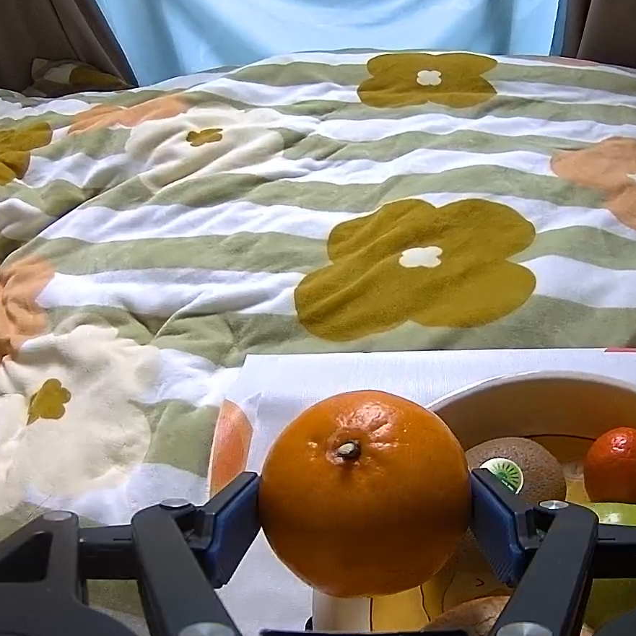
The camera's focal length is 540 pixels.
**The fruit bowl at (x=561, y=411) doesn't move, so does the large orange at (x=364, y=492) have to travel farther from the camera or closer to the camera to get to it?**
Farther.

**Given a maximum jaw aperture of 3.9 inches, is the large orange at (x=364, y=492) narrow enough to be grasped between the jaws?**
Yes.

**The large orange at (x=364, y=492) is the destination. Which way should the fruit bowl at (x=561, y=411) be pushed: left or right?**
Left.

